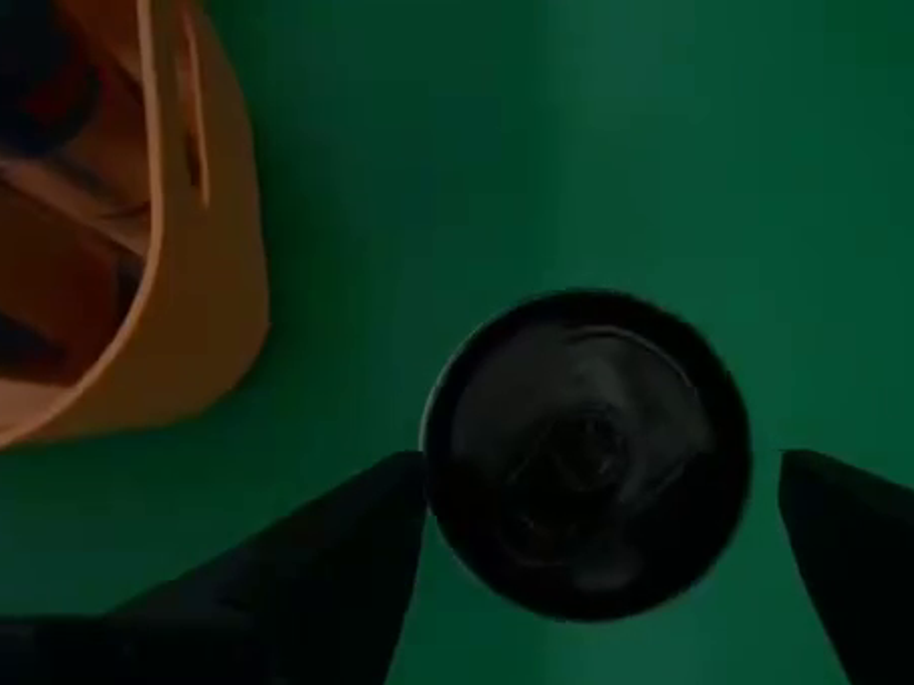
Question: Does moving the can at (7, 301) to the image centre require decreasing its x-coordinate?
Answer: no

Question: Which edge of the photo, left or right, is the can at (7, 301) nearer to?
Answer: left

